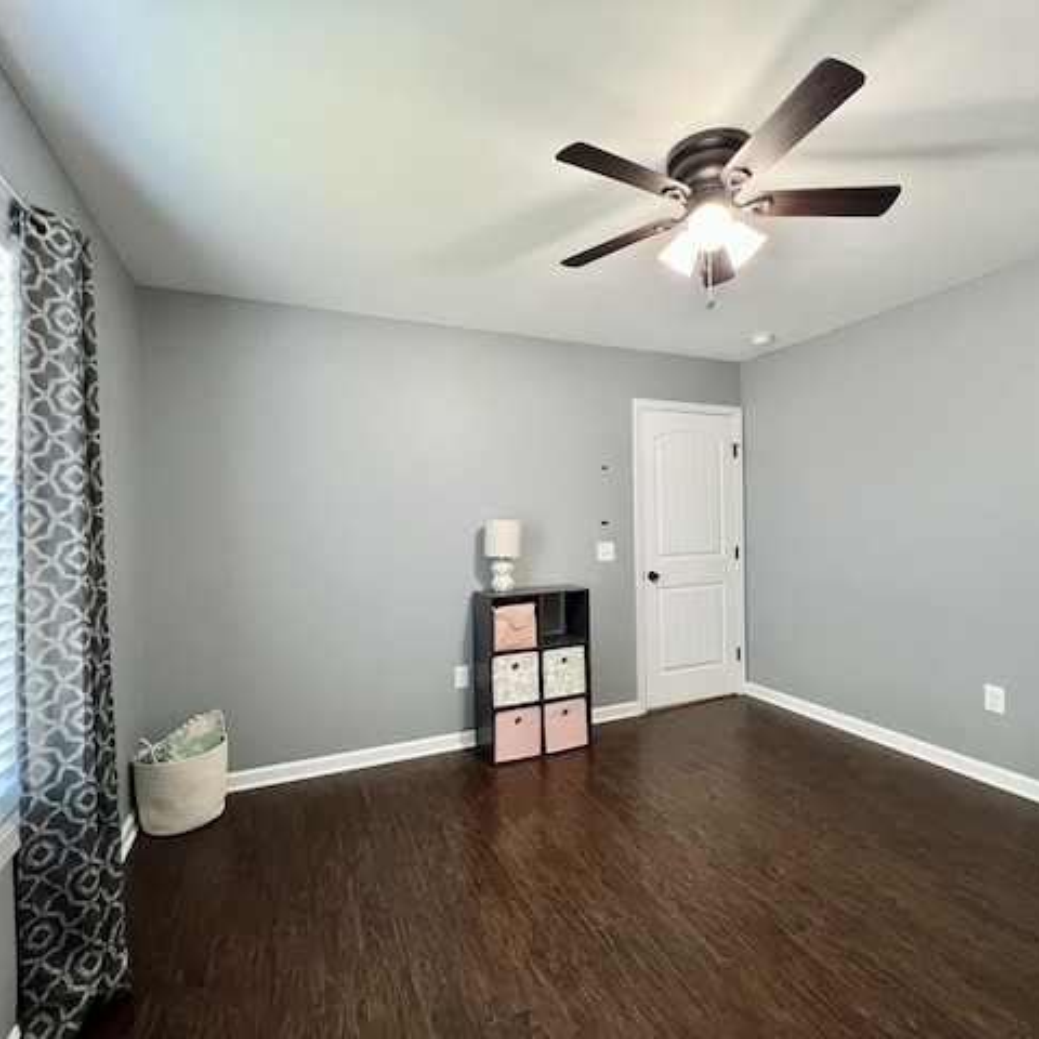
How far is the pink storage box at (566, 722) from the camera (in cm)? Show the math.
Opposite edges: (566, 699), (566, 751)
Actual size ≈ 30.5 cm
Size in pixels = 751 − 699 = 52 px
Focal length ≈ 570 px
Depth = focal length × actual size ÷ size in pixels = 570 × 30.5 ÷ 52 = 334.3 cm
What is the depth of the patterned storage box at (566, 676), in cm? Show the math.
Opposite edges: (563, 646), (563, 698)
Actual size ≈ 30.3 cm
Size in pixels = 698 − 646 = 52 px
Depth = focal length × actual size ÷ size in pixels = 570 × 30.3 ÷ 52 = 332.1 cm
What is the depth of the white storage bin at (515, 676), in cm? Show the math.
Opposite edges: (515, 653), (515, 706)
Actual size ≈ 29.9 cm
Size in pixels = 706 − 653 = 53 px
Depth = focal length × actual size ÷ size in pixels = 570 × 29.9 ÷ 53 = 321.6 cm
